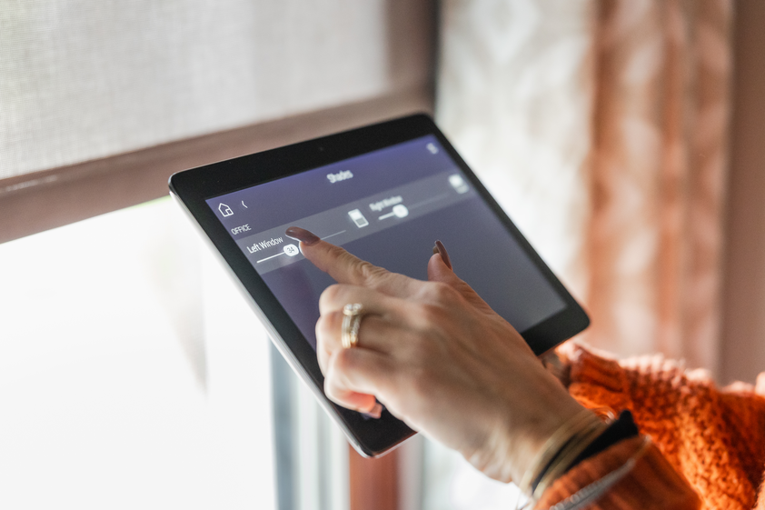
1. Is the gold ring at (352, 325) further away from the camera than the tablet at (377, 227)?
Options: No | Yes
No
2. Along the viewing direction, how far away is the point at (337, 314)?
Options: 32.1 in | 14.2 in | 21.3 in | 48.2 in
14.2 in
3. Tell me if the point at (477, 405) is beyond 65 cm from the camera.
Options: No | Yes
No
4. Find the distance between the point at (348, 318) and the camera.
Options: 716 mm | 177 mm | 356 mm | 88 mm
356 mm
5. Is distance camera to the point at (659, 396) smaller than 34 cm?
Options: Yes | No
No
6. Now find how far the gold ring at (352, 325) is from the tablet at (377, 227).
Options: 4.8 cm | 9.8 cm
9.8 cm
